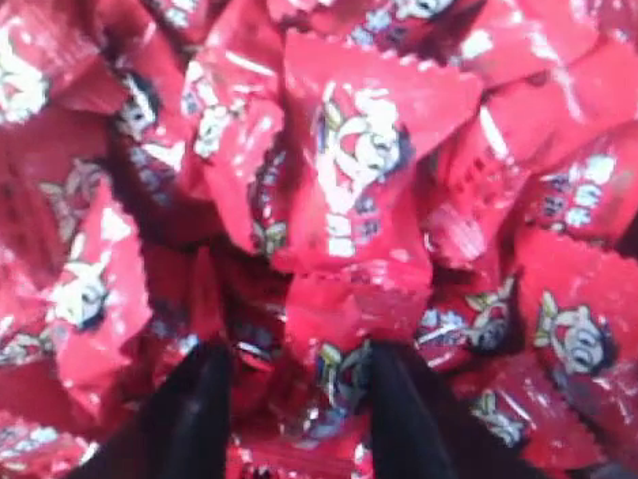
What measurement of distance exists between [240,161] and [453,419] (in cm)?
5.1

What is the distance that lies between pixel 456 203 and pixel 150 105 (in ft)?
0.18

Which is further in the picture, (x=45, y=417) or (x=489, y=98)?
(x=45, y=417)

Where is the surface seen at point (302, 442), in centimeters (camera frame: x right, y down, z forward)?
(-0.3, 3.6, 12.0)

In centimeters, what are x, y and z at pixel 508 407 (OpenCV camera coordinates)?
(3.5, 3.1, 12.7)

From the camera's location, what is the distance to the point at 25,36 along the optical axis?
10.3cm

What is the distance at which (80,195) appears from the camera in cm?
11.4

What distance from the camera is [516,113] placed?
0.10m

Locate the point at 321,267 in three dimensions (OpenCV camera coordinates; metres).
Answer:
(0.000, 0.005, 0.111)

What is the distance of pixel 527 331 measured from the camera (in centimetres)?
12.5

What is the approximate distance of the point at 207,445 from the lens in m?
0.10

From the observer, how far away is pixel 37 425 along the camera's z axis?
0.412 ft

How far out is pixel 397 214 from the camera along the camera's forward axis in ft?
0.35

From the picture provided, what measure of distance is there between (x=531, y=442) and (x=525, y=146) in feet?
0.19

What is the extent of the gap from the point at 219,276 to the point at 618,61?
0.08 metres

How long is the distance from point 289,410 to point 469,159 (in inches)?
2.11

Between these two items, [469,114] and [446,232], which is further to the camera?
[446,232]

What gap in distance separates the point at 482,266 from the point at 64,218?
0.07 meters

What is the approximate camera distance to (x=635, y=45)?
109mm

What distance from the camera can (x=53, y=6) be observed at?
0.345 ft

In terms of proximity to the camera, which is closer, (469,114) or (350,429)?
(469,114)
